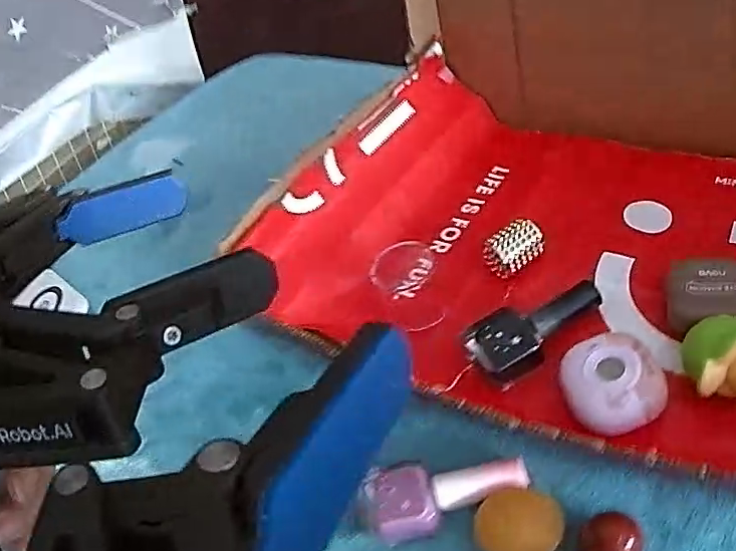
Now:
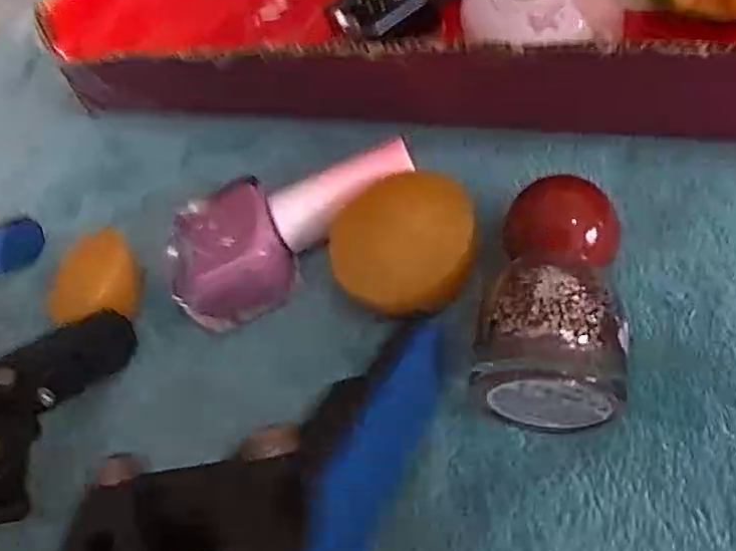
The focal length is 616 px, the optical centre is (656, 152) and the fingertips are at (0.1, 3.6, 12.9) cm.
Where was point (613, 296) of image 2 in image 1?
out of view
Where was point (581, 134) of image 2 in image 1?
[630, 469]
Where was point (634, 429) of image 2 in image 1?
out of view
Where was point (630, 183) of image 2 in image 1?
[655, 509]
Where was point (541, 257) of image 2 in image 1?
out of view
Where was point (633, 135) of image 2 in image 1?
[661, 475]
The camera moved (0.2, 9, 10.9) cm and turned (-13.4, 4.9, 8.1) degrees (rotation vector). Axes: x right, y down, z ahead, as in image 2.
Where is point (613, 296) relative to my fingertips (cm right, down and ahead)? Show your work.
Same point in image 1: out of view, so can't triangulate
Estimated depth ≈ 12.1 cm
Right of the camera = (x − centre x) × depth ÷ focal length = (613 − 656) × 12.1 ÷ 616 = -0.8 cm
Down from the camera = (y − centre y) × depth ÷ focal length = (296 − 152) × 12.1 ÷ 616 = 2.8 cm
From the fingertips = (right, down, depth) − fingertips = (-0.8, 2.8, 12.1) − (0.1, 3.6, 12.9) = (-0.9, -0.8, -0.8) cm
Is that point where the fingertips would close? yes
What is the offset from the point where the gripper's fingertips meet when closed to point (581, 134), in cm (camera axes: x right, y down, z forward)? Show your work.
Same point in image 1: (630, 469)
Lens distortion: too large to triangulate
Estimated depth ≈ 17.4 cm
Right of the camera = (x − centre x) × depth ÷ focal length = (581 − 656) × 17.4 ÷ 616 = -2.1 cm
Down from the camera = (y − centre y) × depth ÷ focal length = (134 − 152) × 17.4 ÷ 616 = -0.5 cm
From the fingertips = (right, down, depth) − fingertips = (-2.1, -0.5, 17.4) − (0.1, 3.6, 12.9) = (-2.2, -4.1, 4.5) cm
Is that point where the fingertips would close? no
